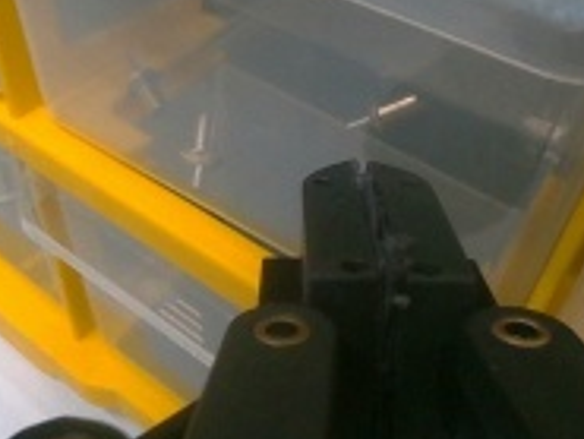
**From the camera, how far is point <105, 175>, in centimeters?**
15.1 cm.

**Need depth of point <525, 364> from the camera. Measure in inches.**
2.7 in.

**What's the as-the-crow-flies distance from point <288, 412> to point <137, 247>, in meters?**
0.098 m.

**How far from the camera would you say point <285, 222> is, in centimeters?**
12.0 cm.

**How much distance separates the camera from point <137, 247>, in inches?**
6.1 in.

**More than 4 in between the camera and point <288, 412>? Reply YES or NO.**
NO.

